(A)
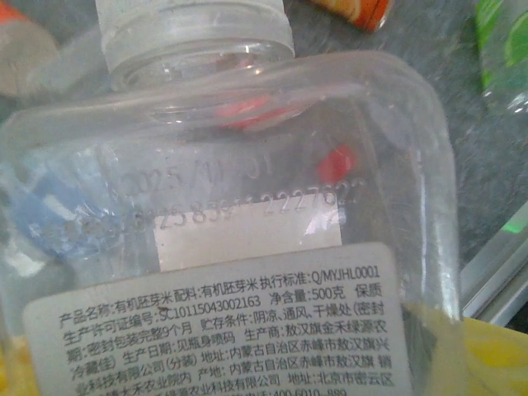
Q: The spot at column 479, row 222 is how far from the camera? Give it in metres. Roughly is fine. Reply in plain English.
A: The picture puts the spot at column 479, row 222 at a depth of 0.26 m.
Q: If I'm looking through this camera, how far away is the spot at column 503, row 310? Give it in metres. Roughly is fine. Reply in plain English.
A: The spot at column 503, row 310 is at a depth of 0.24 m.
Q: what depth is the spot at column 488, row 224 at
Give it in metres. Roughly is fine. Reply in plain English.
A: The spot at column 488, row 224 sits 0.26 m from the camera.
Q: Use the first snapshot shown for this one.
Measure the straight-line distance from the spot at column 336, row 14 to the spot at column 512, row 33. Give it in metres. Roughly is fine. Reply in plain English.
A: The actual distance between the spot at column 336, row 14 and the spot at column 512, row 33 is close to 0.13 m.
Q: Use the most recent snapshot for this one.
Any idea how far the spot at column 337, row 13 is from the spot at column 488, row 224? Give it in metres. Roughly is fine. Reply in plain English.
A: Measured in 3D, the distance from the spot at column 337, row 13 to the spot at column 488, row 224 is 0.21 m.
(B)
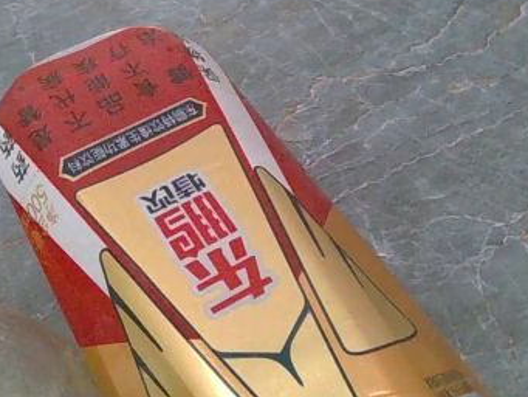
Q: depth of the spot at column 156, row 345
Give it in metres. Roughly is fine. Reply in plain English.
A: In camera coordinates, the spot at column 156, row 345 has a depth of 0.11 m.
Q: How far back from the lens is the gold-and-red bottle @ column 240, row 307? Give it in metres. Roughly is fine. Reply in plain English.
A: The camera is separated from the gold-and-red bottle @ column 240, row 307 by 0.11 m.
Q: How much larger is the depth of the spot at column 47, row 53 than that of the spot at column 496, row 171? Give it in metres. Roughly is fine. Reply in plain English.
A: The difference in camera distance, the spot at column 47, row 53 minus the spot at column 496, row 171, is 0.05 m.
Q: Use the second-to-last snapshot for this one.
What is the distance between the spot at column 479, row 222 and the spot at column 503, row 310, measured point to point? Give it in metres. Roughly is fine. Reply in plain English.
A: distance from the spot at column 479, row 222 to the spot at column 503, row 310 is roughly 0.07 m
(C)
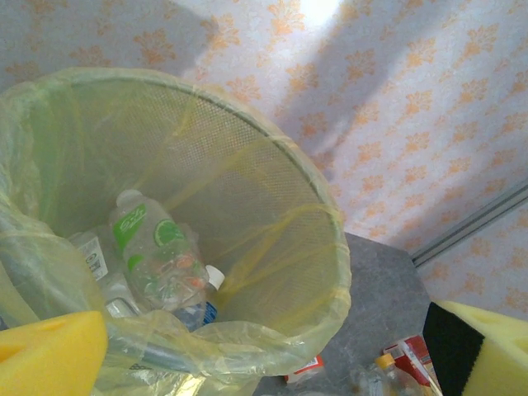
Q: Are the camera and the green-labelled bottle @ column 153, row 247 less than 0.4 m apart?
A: Yes
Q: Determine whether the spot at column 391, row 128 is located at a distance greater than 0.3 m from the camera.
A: Yes
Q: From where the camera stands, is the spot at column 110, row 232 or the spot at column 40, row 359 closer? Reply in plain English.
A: Measured from the camera, the closer of the spot at column 110, row 232 and the spot at column 40, row 359 is the spot at column 40, row 359.
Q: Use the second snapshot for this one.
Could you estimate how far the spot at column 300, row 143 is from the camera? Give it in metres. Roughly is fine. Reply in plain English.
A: Relative to the camera, the spot at column 300, row 143 sits at a depth of 0.22 m.
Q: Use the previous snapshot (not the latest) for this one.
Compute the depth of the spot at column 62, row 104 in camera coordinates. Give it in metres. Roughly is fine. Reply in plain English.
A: The spot at column 62, row 104 has a depth from the camera of 0.14 m.
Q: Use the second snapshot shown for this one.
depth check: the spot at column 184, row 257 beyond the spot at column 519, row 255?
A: No
